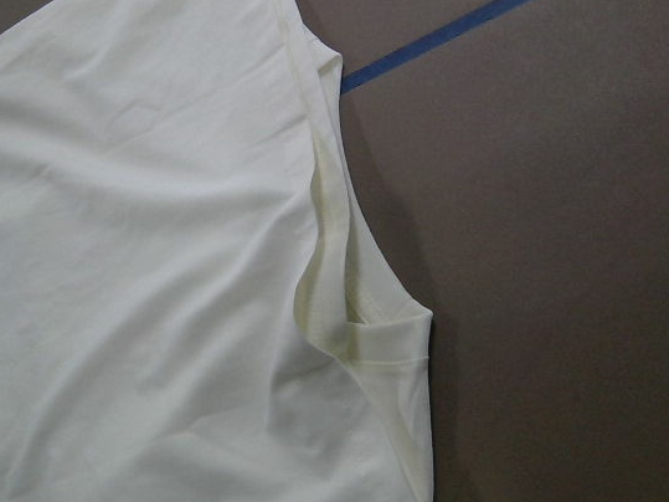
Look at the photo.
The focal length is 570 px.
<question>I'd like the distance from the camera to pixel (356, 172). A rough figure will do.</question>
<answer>~33 centimetres</answer>
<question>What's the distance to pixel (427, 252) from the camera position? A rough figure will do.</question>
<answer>~30 centimetres</answer>
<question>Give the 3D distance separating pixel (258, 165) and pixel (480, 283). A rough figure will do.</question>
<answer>~15 centimetres</answer>
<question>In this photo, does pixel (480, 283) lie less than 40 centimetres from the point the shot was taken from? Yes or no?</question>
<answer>yes</answer>
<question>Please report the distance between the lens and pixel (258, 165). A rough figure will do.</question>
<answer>~35 centimetres</answer>
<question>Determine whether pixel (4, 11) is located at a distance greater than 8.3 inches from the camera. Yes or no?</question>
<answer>yes</answer>
